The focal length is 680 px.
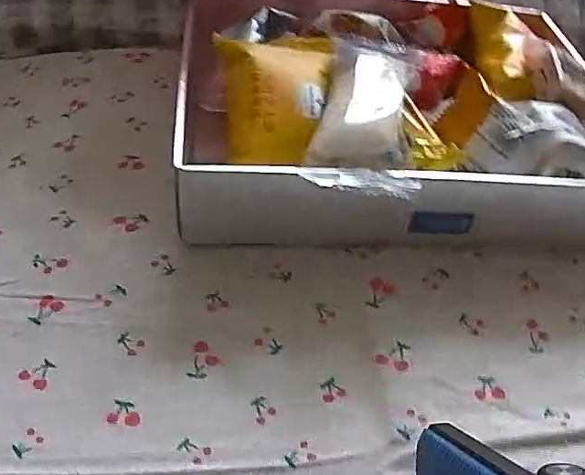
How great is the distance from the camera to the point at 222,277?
318 mm

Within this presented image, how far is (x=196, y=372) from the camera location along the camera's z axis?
279 mm

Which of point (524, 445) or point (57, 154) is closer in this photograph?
point (524, 445)

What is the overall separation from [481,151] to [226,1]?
0.669 feet

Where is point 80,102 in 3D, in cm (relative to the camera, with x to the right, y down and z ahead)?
(-13.1, -8.6, 40.8)

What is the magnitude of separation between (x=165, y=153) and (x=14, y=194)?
88 millimetres

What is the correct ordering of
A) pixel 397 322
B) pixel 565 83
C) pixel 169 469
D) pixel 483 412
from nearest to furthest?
1. pixel 169 469
2. pixel 483 412
3. pixel 397 322
4. pixel 565 83

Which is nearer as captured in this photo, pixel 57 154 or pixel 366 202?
pixel 366 202

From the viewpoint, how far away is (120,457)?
24.7 cm

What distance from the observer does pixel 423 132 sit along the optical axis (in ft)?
1.120

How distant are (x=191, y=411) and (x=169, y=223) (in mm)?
109

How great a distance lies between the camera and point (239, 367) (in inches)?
11.09

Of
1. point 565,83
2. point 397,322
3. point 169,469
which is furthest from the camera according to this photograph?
point 565,83

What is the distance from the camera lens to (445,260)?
0.332 meters

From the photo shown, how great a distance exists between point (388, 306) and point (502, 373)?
0.061 metres

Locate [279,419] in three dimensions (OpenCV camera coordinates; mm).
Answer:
(-4, 72, 265)

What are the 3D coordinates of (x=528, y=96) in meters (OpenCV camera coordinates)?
(0.137, -0.081, 0.370)

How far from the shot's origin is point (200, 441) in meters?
0.256

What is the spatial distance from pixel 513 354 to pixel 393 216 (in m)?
0.085

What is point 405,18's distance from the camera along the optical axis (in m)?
0.455

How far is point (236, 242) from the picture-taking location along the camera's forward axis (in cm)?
32.8

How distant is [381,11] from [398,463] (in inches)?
12.45

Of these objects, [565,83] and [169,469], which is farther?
[565,83]
